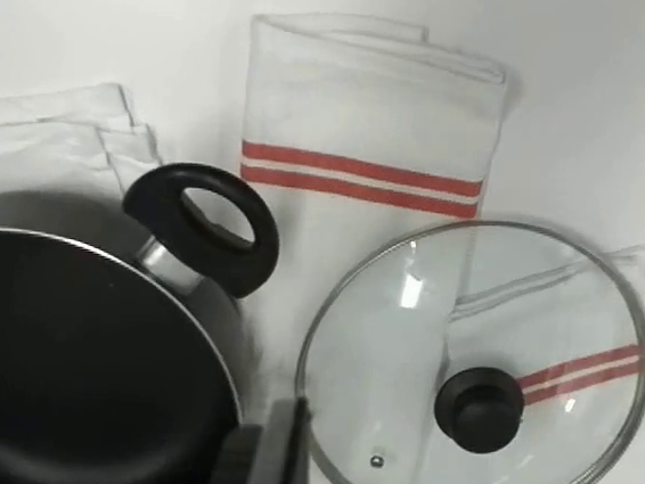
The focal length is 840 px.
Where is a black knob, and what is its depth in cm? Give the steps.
Pixel: (479, 399)
Edge pixels: (436, 401), (520, 417)
Size in pixels = √((520 - 436)² + (417 - 401)²) = 86 px
Actual size ≈ 5.6 cm
Distance = focal length × actual size / size in pixels = 840 × 5.6 / 86 = 54.7 cm
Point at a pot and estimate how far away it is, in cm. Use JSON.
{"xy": [23, 364], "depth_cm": 55.7}
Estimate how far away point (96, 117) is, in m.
0.495
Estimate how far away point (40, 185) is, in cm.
51.0
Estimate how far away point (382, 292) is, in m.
0.556
